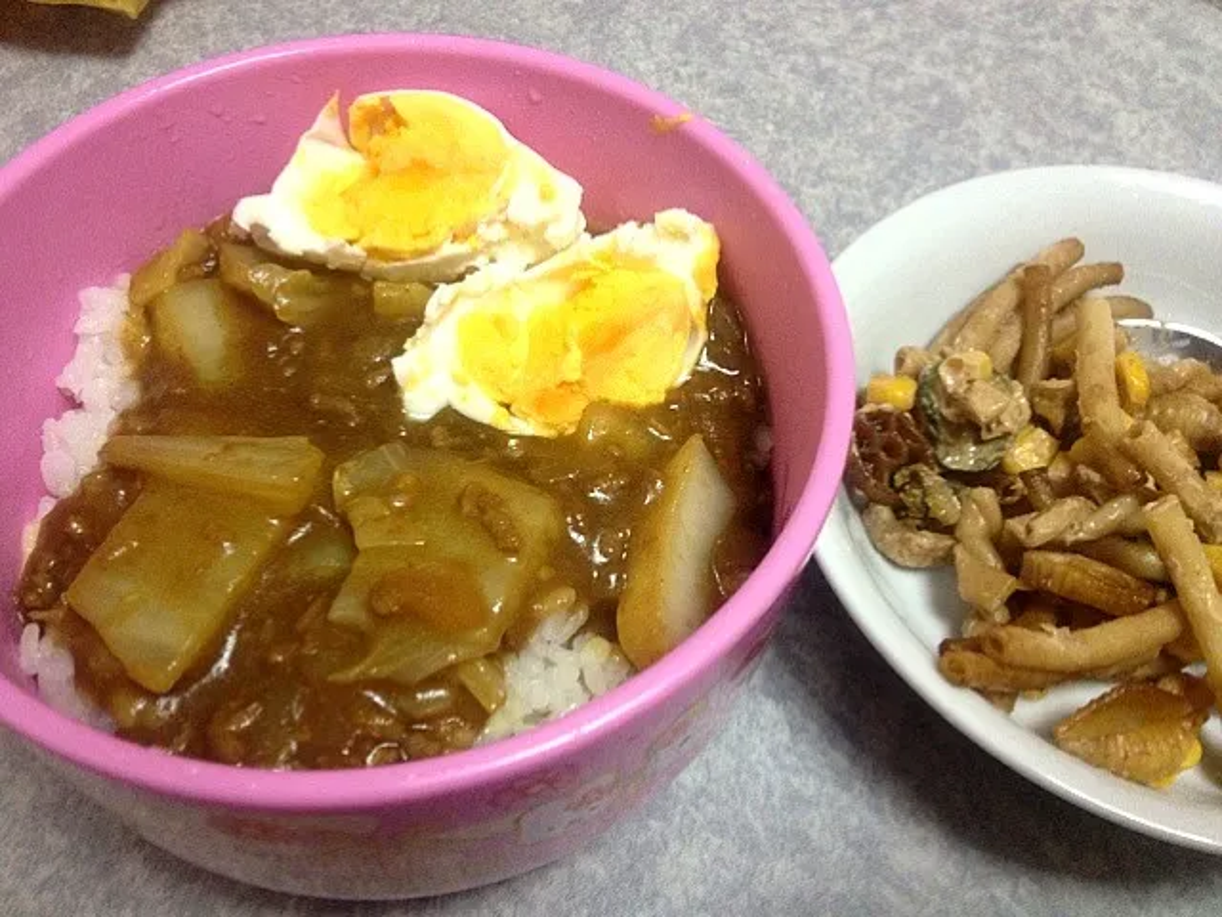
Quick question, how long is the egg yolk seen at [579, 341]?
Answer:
1.4 inches.
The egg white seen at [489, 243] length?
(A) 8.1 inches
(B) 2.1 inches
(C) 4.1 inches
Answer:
B
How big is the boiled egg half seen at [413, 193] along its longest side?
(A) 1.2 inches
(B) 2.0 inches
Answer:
B
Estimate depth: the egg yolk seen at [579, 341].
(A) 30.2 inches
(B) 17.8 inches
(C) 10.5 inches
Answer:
C
